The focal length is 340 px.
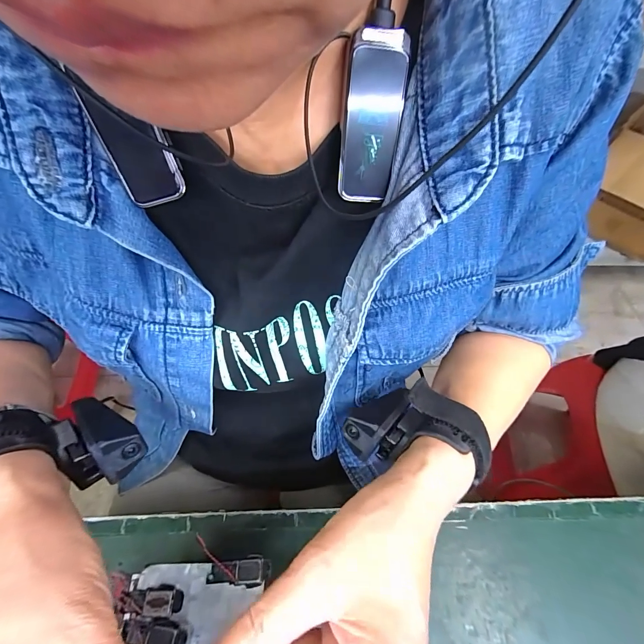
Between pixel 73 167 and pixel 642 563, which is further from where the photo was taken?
pixel 642 563

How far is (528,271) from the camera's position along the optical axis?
0.815 ft

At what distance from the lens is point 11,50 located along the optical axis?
0.406 feet

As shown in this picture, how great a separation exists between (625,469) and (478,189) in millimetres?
647

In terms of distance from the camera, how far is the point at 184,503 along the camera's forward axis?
1.385 feet

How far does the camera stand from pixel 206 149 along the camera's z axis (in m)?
0.15

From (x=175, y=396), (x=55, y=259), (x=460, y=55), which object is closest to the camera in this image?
(x=460, y=55)

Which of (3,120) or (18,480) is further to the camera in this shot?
(18,480)

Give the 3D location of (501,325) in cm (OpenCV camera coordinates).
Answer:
(14.9, 0.3, 28.0)

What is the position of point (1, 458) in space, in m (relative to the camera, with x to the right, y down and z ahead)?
(-0.165, 0.071, 0.174)

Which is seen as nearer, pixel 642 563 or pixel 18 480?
pixel 18 480

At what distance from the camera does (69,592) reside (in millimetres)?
139

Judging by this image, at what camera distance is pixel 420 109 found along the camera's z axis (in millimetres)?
141

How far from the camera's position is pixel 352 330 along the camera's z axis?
18.1 centimetres

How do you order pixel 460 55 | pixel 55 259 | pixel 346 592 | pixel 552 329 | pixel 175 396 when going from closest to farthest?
pixel 460 55
pixel 346 592
pixel 55 259
pixel 175 396
pixel 552 329

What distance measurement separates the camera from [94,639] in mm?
133

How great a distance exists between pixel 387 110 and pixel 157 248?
4.92 inches

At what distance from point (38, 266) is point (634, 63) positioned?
35.2cm

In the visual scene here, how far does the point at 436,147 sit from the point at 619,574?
1.126 ft

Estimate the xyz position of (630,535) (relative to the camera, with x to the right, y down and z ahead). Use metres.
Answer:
(0.251, 0.174, 0.274)

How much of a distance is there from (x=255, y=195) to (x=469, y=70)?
10.0cm

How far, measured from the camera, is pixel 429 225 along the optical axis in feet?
0.46

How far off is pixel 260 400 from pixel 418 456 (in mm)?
143
